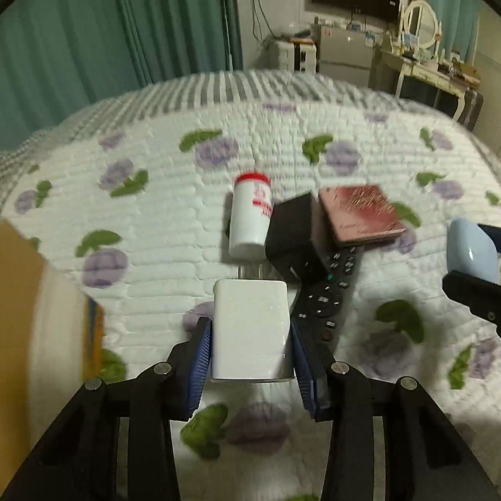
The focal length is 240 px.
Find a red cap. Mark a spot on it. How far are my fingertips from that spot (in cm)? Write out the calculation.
Where the fingertips would meet: pixel (249, 325), depth ≈ 13.1 cm
Red cap: pixel (253, 177), depth ≈ 20.0 cm
Forward = object depth - fingertip depth = 20.0 - 13.1 = 6.9 cm
Right of the fingertips ≈ 0.3 cm
Down from the fingertips ≈ -11.1 cm
Distance = √(forward² + right² + down²) = √(6.9² + 0.3² + (-11.1)²) = 13.1 cm
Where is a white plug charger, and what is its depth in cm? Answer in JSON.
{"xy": [249, 328], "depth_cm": 10.5}
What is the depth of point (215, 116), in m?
0.245
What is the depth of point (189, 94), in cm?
27.7
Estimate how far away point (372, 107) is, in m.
0.287
